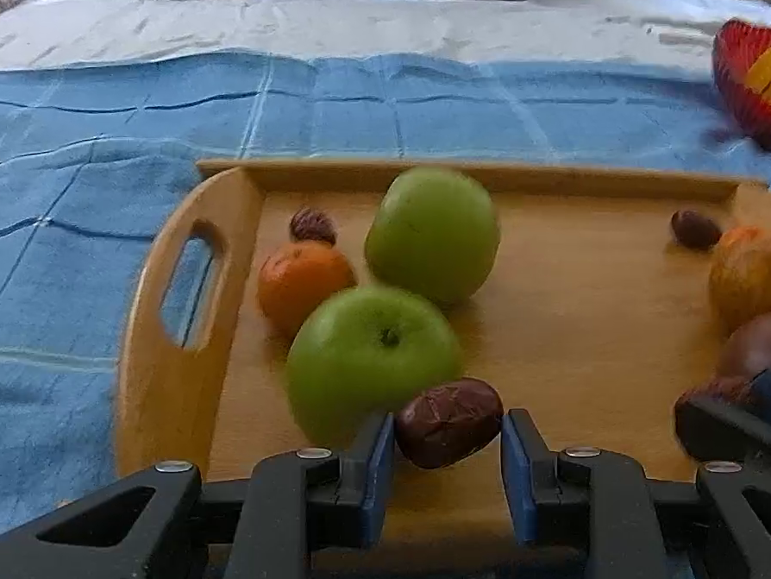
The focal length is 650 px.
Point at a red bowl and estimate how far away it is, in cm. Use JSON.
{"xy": [751, 102], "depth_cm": 50.5}
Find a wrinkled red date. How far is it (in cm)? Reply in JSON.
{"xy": [449, 423], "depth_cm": 14.7}
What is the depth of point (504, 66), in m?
0.609
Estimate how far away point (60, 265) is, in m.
0.285
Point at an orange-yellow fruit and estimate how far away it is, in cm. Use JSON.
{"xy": [761, 281], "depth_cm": 25.3}
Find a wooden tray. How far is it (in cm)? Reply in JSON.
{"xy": [592, 329], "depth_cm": 28.1}
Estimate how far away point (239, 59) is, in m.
0.538
